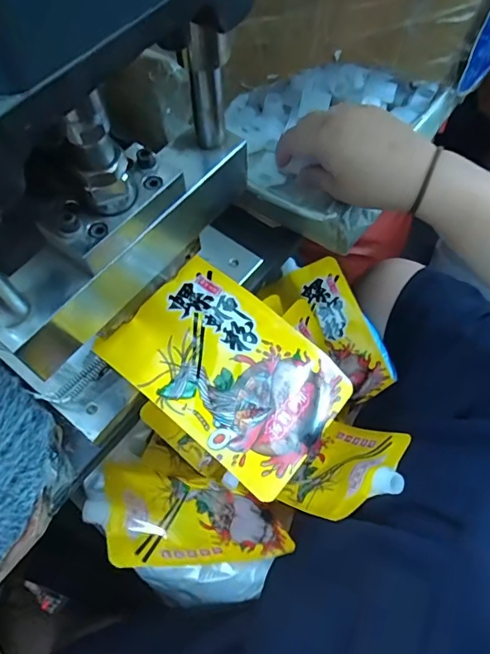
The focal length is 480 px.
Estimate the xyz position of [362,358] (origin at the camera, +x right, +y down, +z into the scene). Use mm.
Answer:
(139, 37, 564)

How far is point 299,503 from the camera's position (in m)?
0.47

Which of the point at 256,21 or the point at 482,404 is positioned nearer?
the point at 256,21

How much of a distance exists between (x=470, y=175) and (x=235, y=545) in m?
0.39

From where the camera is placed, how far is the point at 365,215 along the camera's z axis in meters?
0.44

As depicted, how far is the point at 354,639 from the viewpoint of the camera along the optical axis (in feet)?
1.11

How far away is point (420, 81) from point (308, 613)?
1.627 feet

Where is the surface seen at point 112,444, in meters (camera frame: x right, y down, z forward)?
(-0.112, 0.099, 0.402)

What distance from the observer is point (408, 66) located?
1.479 ft

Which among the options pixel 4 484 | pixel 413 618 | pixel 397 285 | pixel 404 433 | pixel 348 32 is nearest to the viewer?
pixel 413 618

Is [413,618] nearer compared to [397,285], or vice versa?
[413,618]

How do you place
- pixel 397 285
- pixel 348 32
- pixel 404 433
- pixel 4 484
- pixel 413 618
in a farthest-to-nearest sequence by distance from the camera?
pixel 397 285 → pixel 404 433 → pixel 348 32 → pixel 4 484 → pixel 413 618

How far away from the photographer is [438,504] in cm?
35.7

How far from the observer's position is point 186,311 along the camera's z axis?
36.6cm

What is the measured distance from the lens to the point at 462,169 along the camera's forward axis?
15.27 inches

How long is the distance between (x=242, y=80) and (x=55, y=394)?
317 millimetres

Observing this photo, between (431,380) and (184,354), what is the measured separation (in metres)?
0.28

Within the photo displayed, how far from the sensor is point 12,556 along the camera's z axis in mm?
340

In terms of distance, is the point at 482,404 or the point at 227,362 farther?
the point at 482,404

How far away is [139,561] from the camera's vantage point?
397 mm

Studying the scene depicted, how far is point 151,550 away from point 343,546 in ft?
0.53

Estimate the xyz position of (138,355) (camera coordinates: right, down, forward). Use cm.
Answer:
(-7.9, 2.1, 35.3)

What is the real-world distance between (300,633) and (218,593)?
0.11m
